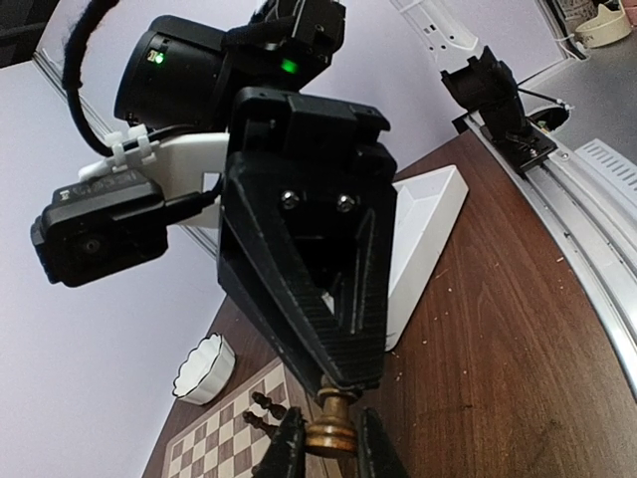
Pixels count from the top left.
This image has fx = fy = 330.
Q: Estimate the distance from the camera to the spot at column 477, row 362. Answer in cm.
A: 25.1 centimetres
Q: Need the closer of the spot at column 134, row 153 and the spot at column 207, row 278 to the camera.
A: the spot at column 134, row 153
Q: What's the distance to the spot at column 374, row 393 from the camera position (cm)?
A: 30.2 centimetres
